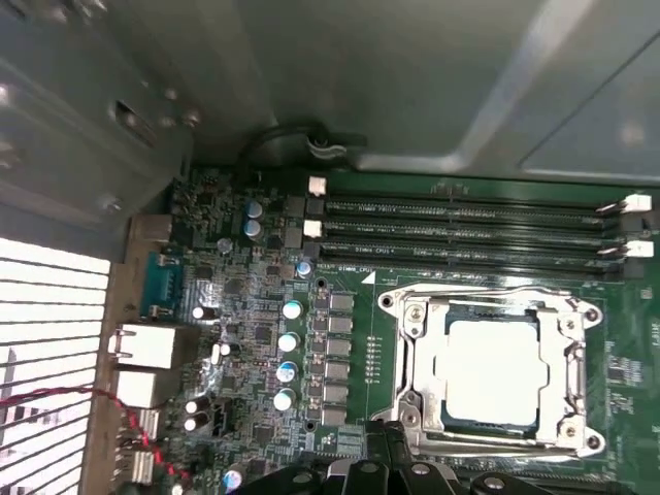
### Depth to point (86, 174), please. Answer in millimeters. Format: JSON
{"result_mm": 122}

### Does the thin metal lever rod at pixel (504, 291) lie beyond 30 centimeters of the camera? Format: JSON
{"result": false}

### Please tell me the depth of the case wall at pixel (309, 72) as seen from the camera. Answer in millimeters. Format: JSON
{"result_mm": 132}

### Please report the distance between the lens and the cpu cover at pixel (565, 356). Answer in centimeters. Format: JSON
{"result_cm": 18}

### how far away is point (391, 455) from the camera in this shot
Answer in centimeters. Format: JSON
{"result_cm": 11}

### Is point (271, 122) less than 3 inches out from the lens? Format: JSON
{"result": false}

